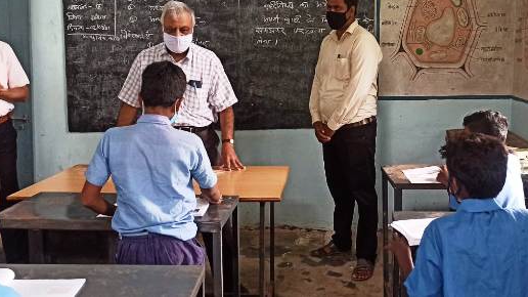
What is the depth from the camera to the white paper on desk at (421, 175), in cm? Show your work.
Edge pixels: (402, 171), (440, 170)
Physical size parallel to the image plane: about 19.0 cm
Size in the image = sqrt((440 - 402)^2 + (171 - 170)^2) = 38 px
Focal length: about 620 px
Depth = focal length * physical size / size in the image = 620 * 19.0 / 38 = 310.0 cm
